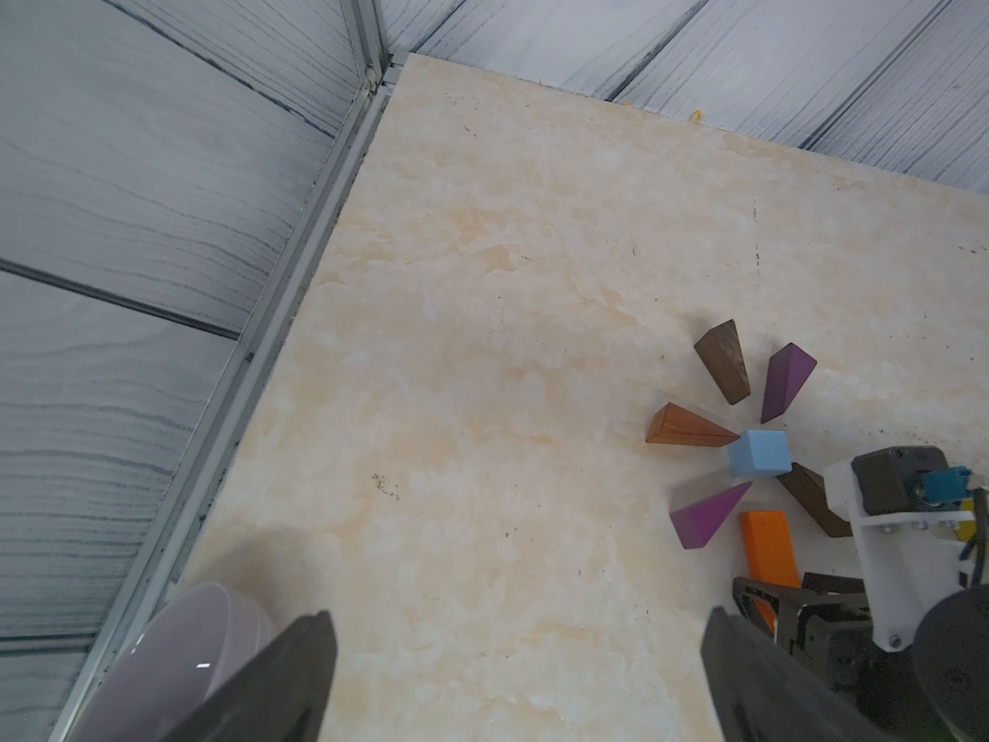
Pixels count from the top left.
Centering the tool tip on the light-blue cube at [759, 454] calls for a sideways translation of 19 centimetres right.
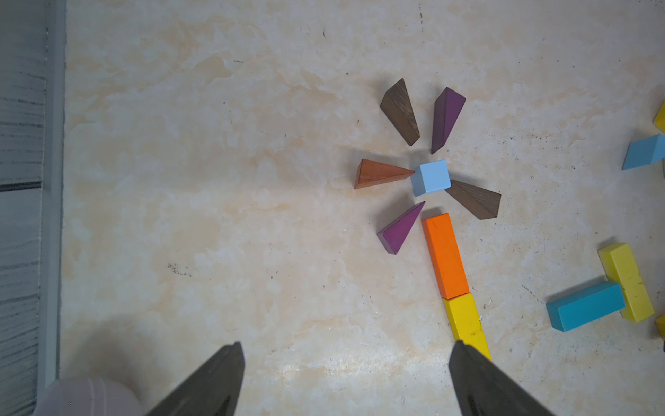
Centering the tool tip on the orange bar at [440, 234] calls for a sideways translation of 11 centimetres right.
